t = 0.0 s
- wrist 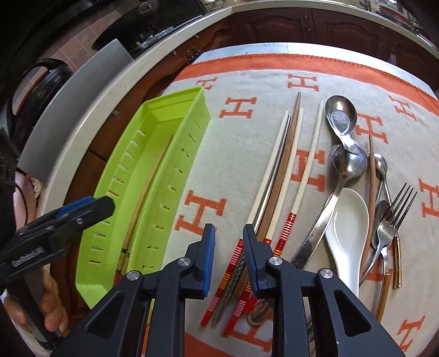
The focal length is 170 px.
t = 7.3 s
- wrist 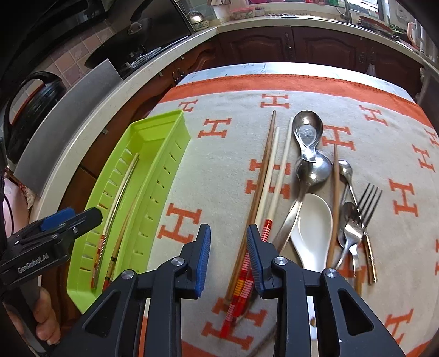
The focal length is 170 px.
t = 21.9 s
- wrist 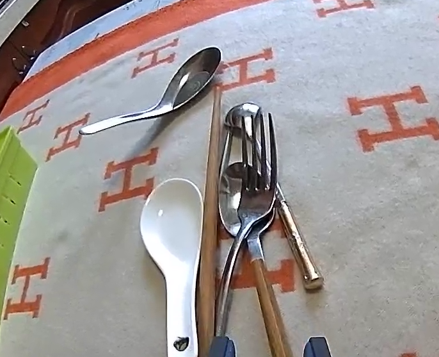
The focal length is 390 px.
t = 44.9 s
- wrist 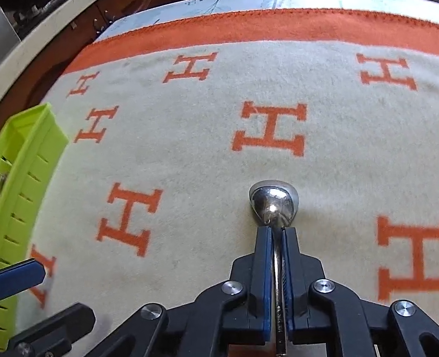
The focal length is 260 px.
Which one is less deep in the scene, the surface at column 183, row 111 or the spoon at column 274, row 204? The spoon at column 274, row 204
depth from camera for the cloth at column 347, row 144 About 14.4 centimeters
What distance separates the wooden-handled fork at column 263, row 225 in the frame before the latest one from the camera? About 19.7 centimeters
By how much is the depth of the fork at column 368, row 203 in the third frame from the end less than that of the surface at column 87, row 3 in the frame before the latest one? 69.0 centimeters
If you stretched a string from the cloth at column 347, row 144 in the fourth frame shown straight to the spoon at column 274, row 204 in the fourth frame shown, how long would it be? About 6.1 centimeters
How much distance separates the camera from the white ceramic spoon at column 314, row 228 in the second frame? About 13.3 centimeters
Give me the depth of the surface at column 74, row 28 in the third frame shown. About 76.8 centimeters
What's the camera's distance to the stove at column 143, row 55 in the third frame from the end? About 46.0 centimeters
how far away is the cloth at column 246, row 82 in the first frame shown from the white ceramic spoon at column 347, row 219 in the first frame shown About 24.0 centimeters
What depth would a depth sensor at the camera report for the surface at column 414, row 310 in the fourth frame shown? About 5.6 centimeters
